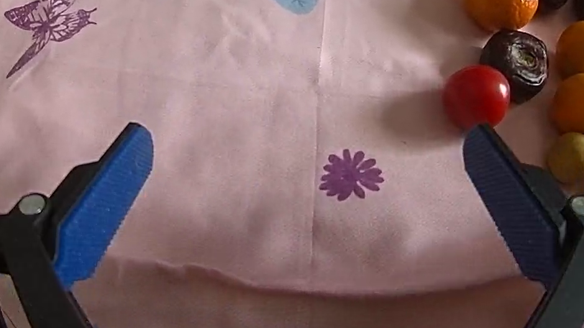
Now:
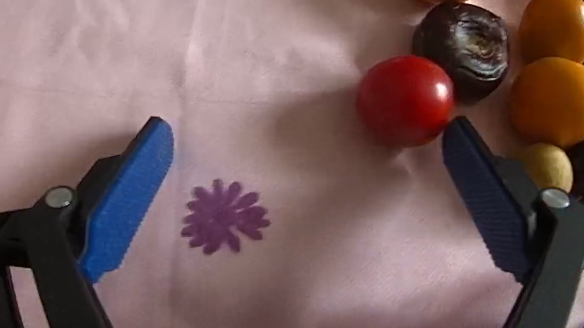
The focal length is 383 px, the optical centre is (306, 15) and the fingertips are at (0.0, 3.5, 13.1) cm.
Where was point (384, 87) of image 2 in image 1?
[463, 87]
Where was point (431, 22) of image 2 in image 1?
[493, 44]
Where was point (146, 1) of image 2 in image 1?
[283, 21]
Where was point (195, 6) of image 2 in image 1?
[322, 27]
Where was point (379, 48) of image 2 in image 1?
[456, 62]
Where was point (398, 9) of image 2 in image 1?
[469, 34]
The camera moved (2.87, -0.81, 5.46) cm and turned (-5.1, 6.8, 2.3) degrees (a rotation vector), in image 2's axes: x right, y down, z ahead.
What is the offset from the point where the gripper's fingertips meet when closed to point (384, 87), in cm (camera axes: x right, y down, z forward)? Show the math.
Same point in image 1: (463, 87)
Lens distortion: too large to triangulate
Depth by eye ~ 11.4 cm
Right of the camera = (x - centre x) * depth / focal length = (384 - 306) * 11.4 / 383 = 2.3 cm
Down from the camera = (y - centre y) * depth / focal length = (87 - 15) * 11.4 / 383 = 2.1 cm
Offset = (right, down, depth) - fingertips = (2.3, 2.1, 11.4) - (0.0, 3.5, 13.1) = (2.3, -1.4, -1.7) cm
If I closed now, would that point be between the fingertips? maybe
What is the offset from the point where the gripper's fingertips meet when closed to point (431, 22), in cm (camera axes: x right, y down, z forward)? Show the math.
Same point in image 1: (493, 44)
Lens distortion: too large to triangulate
Depth by eye ~ 13.8 cm
Right of the camera ~ 4.7 cm
Down from the camera ~ 0.3 cm
Offset = (right, down, depth) - fingertips = (4.7, 0.3, 13.8) - (0.0, 3.5, 13.1) = (4.7, -3.2, 0.7) cm
If I closed now, would that point be between the fingertips? no
